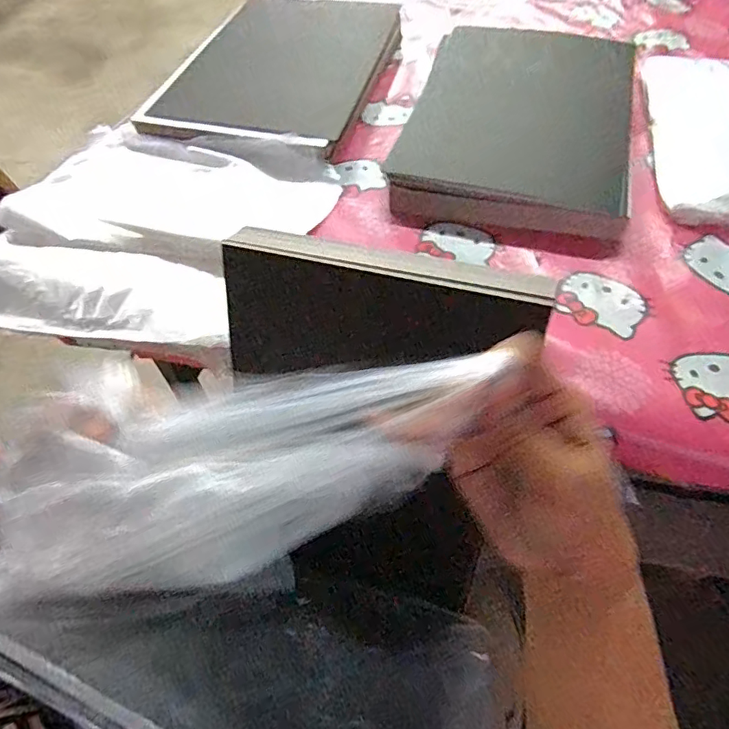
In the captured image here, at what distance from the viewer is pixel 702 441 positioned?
1.321ft

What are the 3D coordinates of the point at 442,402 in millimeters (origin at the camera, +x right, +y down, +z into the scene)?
(34, 17, 226)

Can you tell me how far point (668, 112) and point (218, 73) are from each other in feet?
2.127

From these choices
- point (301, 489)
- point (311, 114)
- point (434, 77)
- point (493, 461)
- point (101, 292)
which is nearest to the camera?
point (301, 489)

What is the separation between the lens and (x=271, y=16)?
80.7 centimetres

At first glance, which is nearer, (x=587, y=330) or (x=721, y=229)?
(x=587, y=330)

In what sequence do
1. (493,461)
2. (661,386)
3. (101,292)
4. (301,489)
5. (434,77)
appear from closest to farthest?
1. (301,489)
2. (493,461)
3. (661,386)
4. (101,292)
5. (434,77)

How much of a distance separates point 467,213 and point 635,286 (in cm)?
18.5

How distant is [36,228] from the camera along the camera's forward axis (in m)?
0.563

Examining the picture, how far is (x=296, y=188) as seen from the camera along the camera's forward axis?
61.2cm

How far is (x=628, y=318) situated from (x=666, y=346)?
41 millimetres

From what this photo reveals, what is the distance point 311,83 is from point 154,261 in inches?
19.00

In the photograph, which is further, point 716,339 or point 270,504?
point 716,339

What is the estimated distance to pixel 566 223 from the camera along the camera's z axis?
55.0 cm

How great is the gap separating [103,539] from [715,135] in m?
0.731

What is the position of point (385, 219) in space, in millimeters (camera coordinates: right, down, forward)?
(23, -161, 579)

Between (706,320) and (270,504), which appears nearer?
(270,504)

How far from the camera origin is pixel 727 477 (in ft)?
1.329

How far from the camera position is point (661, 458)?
1.355ft

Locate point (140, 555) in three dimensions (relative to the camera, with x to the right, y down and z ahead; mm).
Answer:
(-121, 104, 275)

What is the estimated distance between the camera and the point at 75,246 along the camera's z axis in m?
0.555

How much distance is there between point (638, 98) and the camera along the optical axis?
2.180ft

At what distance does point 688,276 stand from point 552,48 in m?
0.393
